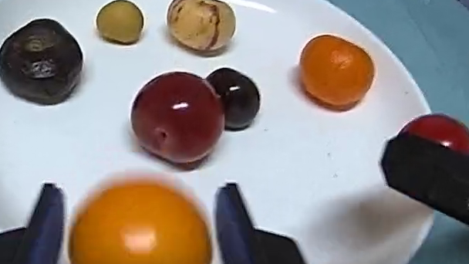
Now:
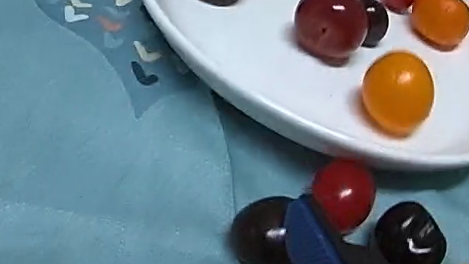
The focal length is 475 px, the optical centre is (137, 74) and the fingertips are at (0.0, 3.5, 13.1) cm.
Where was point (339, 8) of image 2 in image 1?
[181, 106]
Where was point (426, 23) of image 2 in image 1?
[315, 81]
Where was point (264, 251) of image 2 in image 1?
out of view
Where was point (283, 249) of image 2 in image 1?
out of view
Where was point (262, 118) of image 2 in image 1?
out of view
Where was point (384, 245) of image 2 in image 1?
out of view
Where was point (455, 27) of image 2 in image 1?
[351, 85]
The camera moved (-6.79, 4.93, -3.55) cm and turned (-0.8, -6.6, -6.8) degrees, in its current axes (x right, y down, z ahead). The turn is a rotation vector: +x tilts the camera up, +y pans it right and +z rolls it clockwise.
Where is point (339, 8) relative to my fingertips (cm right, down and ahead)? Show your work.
In image 1: (181, 106)
Lens distortion: too large to triangulate
Estimated depth ~ 23.6 cm
Right of the camera ~ 10.8 cm
Down from the camera ~ -3.5 cm
From the fingertips = (right, down, depth) - fingertips = (10.8, -3.5, 23.6) - (0.0, 3.5, 13.1) = (10.8, -7.0, 10.5) cm
Would closing now pinch that exact spot? no
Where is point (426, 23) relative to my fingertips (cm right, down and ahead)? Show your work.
In image 1: (315, 81)
Lens distortion: too large to triangulate
Estimated depth ~ 27.6 cm
Right of the camera ~ 19.5 cm
Down from the camera ~ -3.4 cm
From the fingertips = (right, down, depth) - fingertips = (19.5, -3.4, 27.6) - (0.0, 3.5, 13.1) = (19.5, -6.9, 14.5) cm
Would closing now pinch that exact spot? no
